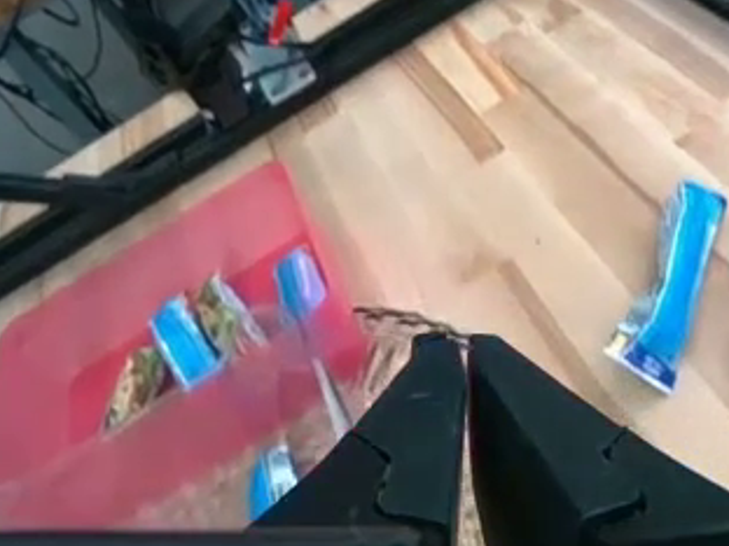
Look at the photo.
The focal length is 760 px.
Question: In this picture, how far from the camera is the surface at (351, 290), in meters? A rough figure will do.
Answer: It's about 0.54 m away.

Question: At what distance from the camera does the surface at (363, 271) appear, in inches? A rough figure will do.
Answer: 21 in, roughly.

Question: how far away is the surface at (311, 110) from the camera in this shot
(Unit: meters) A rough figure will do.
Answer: The depth is 0.71 m.

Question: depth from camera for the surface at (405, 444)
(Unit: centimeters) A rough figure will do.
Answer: The surface at (405, 444) sits about 7 cm away.

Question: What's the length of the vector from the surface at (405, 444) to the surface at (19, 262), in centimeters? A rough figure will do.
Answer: Around 76 cm, point to point.

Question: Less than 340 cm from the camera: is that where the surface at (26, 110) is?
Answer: yes

